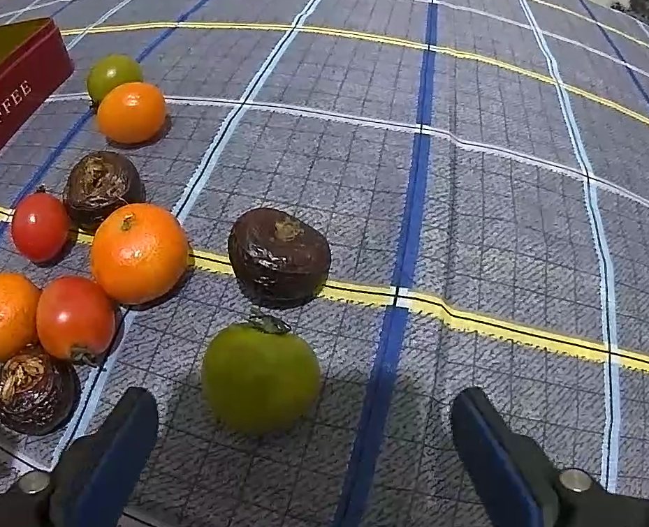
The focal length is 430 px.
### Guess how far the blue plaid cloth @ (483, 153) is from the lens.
0.22 m

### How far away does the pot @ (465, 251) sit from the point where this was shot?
I don't see the pot anywhere in the frame.

